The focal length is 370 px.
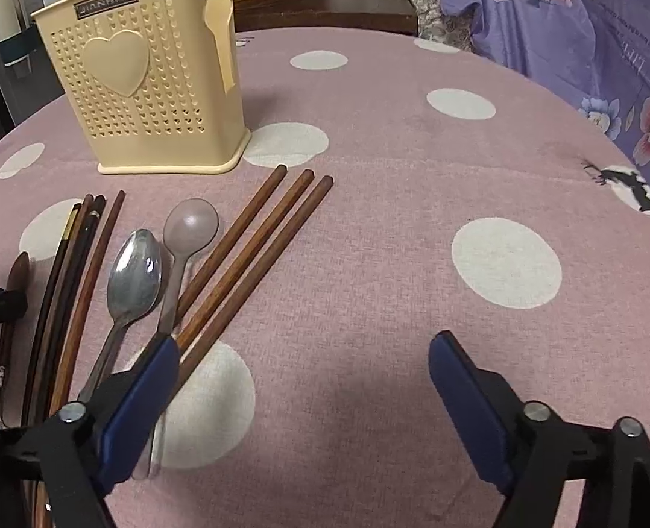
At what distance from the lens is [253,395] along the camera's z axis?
15.5 centimetres

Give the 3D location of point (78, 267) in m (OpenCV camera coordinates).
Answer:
(-0.158, 0.005, 0.200)

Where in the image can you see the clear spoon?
[188,233]

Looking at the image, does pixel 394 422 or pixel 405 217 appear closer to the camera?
pixel 394 422

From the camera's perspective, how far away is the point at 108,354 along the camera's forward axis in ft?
0.54

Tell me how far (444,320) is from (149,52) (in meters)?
0.23

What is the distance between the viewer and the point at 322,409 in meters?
0.15

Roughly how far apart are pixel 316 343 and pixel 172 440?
8.1cm

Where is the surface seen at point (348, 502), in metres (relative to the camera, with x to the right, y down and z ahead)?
(0.010, 0.094, 0.123)

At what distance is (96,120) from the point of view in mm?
233

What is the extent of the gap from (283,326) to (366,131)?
7.40 inches

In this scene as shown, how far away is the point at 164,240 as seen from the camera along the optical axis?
21.0 centimetres

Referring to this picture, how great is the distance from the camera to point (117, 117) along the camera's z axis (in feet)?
0.76

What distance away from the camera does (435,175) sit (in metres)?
0.25

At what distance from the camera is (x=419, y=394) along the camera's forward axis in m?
0.15

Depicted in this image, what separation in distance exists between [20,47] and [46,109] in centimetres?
38.8

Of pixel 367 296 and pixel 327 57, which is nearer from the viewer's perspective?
pixel 367 296

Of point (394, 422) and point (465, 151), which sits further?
point (465, 151)
